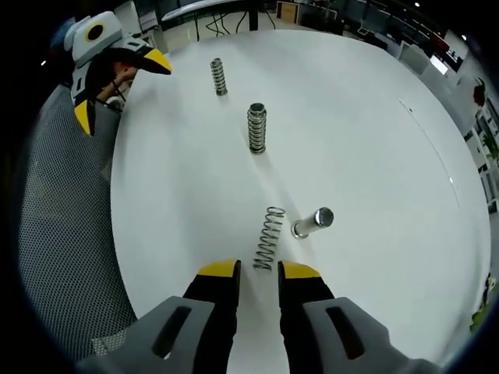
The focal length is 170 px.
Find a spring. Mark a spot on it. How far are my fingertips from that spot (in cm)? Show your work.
Where the fingertips would meet: pixel (260, 265), depth ~ 12.5 cm
Spring: pixel (266, 252), depth ~ 13.4 cm
Forward = object depth - fingertip depth = 13.4 - 12.5 = 0.9 cm
Right of the fingertips ~ 0.5 cm
Down from the fingertips ~ -0.8 cm
Distance = sqrt(forward**2 + right**2 + down**2) = sqrt(0.9**2 + 0.5**2 + (-0.8)**2) = 1.3 cm
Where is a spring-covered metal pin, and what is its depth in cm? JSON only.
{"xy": [257, 113], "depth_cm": 11.8}
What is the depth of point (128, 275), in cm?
12.1
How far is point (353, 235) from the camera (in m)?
0.14
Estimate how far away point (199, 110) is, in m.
0.20
